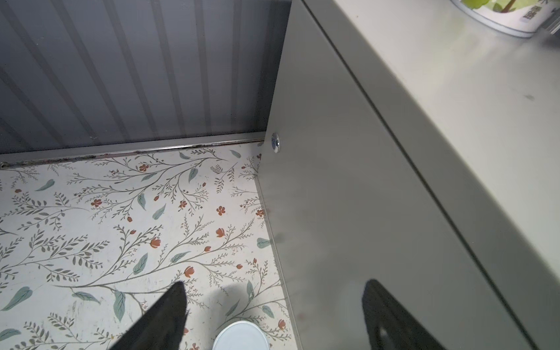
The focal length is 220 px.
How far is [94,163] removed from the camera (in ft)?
1.367

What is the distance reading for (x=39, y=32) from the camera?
0.282 m

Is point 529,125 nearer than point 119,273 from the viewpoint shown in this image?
Yes

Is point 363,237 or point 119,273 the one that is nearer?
point 363,237

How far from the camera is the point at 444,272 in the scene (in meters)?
0.104

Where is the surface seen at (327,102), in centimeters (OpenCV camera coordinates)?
(3.7, -5.3, 17.3)

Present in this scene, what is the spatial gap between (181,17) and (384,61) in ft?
1.065

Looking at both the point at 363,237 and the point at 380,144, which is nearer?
the point at 380,144

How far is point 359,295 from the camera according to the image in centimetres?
17.7

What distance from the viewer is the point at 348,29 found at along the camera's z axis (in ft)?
0.448

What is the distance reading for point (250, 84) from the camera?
0.445m

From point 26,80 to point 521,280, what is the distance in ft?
1.819

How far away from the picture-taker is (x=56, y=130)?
40.6 cm

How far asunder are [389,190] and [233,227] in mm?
331

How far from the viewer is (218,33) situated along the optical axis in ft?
1.144

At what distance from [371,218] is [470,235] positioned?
0.058m

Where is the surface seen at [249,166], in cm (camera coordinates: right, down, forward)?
(-6.7, -1.8, 48.4)

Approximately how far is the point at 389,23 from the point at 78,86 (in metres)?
0.456

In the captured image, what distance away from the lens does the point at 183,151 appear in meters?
0.468

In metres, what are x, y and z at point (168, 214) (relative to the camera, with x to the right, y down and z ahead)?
(-0.200, 0.066, 0.399)

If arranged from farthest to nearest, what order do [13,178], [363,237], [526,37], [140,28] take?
[13,178] > [140,28] > [526,37] > [363,237]

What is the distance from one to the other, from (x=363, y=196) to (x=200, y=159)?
39.1cm

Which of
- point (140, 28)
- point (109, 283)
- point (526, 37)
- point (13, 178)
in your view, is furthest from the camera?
point (13, 178)
